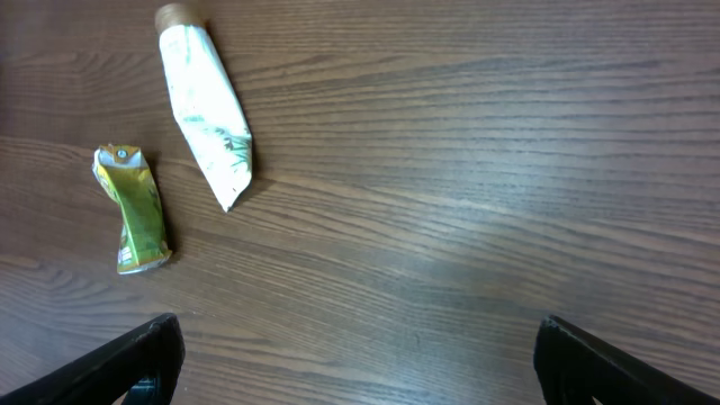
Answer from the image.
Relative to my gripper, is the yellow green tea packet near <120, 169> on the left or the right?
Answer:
Left.
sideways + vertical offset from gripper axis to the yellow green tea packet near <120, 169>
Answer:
Left: 24.8 centimeters, down: 5.6 centimeters.
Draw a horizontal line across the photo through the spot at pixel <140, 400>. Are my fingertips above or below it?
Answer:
Above.
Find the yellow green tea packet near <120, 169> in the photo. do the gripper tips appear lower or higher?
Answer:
Lower.
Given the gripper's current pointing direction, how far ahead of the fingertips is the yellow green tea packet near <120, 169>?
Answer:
28.3 centimeters.
